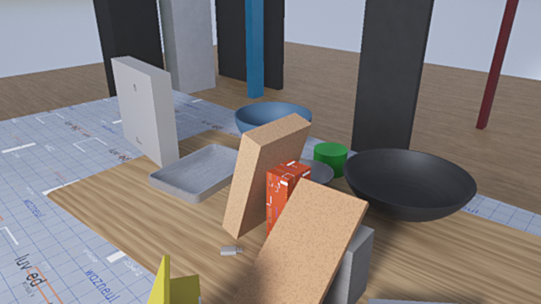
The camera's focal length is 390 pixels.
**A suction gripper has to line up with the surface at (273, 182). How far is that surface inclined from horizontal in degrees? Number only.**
90

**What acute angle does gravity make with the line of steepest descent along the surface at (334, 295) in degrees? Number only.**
0

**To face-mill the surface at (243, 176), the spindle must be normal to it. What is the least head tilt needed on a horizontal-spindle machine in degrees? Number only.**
0

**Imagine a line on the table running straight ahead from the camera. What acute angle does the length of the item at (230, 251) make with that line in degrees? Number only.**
85

